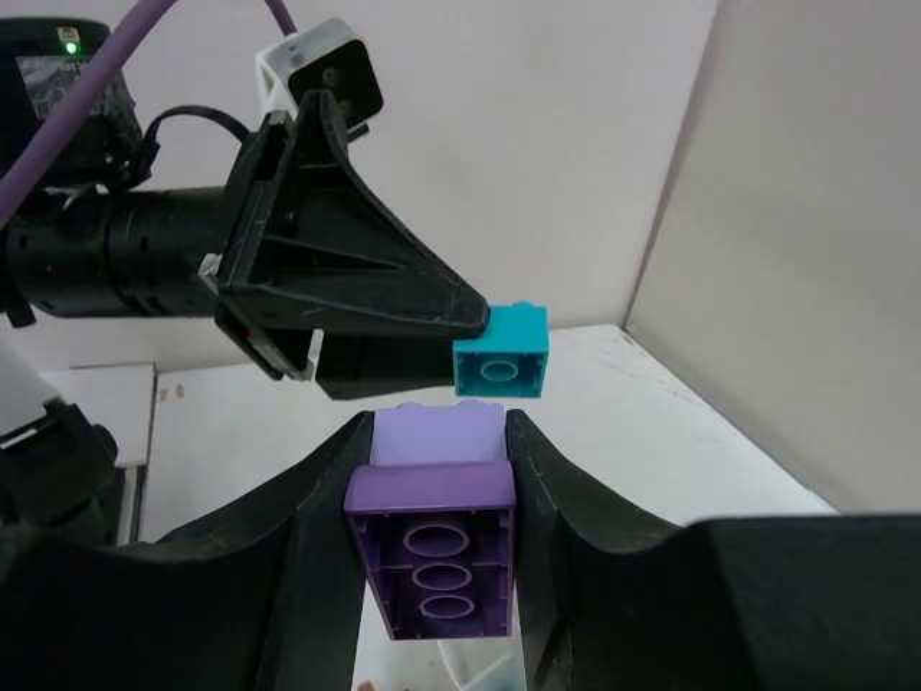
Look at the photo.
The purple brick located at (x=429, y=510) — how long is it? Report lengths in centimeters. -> about 5.7 centimeters
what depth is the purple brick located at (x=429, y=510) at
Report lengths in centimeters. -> about 10.7 centimeters
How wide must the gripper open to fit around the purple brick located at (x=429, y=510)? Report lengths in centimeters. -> about 3.1 centimeters
